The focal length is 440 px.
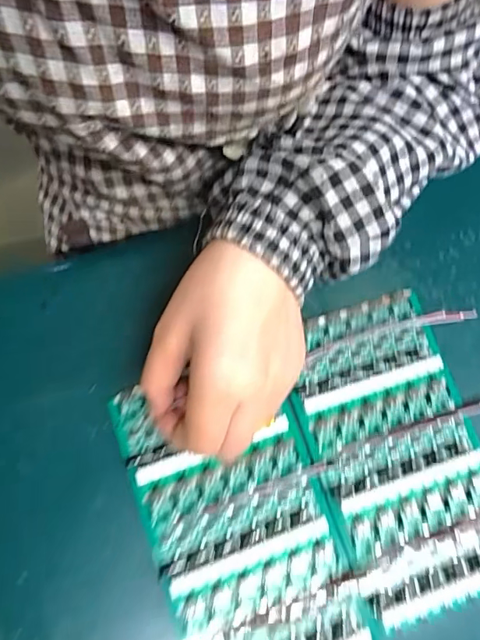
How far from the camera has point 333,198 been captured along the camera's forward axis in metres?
0.22

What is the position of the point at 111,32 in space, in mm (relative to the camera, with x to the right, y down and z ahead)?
(-58, -129, 200)

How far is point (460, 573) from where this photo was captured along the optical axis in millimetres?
257

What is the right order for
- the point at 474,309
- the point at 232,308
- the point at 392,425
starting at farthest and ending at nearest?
1. the point at 474,309
2. the point at 392,425
3. the point at 232,308

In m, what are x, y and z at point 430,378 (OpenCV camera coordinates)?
(0.125, 0.039, 0.292)

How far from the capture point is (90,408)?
27.1 cm

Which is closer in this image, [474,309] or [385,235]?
[385,235]

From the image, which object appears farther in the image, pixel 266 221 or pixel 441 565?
pixel 441 565

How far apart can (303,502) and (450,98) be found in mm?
268

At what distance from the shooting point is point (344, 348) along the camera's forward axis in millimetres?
293

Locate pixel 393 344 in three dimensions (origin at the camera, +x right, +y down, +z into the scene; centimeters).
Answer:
(10.2, 1.7, 29.6)

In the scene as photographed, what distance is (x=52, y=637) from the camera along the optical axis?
9.22 inches

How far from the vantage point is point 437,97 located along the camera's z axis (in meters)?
0.28

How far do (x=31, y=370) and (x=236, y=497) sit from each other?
153mm

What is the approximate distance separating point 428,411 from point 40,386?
0.25 metres

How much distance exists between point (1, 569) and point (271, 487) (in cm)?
16.2

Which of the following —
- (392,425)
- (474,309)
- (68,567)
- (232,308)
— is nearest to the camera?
(232,308)

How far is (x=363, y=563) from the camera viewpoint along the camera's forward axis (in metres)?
0.26

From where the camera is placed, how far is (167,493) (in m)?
0.26

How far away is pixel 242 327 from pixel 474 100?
0.23m

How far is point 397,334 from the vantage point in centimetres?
29.9

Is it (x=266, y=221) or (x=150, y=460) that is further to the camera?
(x=150, y=460)

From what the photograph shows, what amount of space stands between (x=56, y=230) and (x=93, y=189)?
7.8cm
